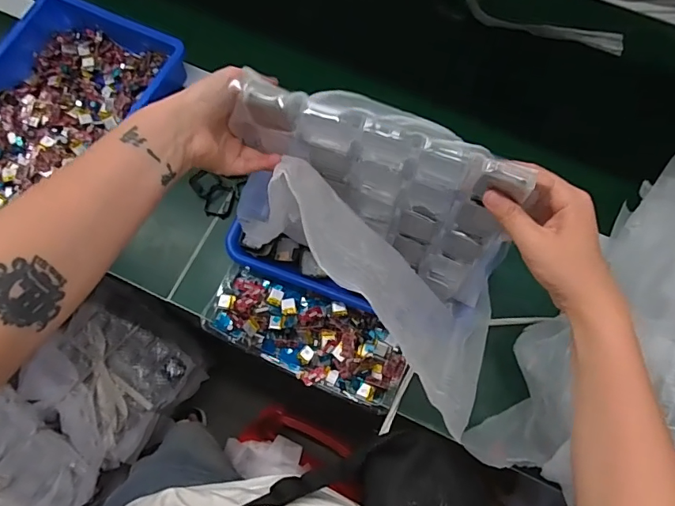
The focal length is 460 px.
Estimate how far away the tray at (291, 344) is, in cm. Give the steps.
Edge pixels: (208, 302), (403, 373)
Real size ~ 25.7 cm
Apparent size = sqrt((403 - 208)**2 + (373 - 302)**2) = 208 px
Distance = focal length * real size / apparent size = 460 * 25.7 / 208 = 56.8 cm
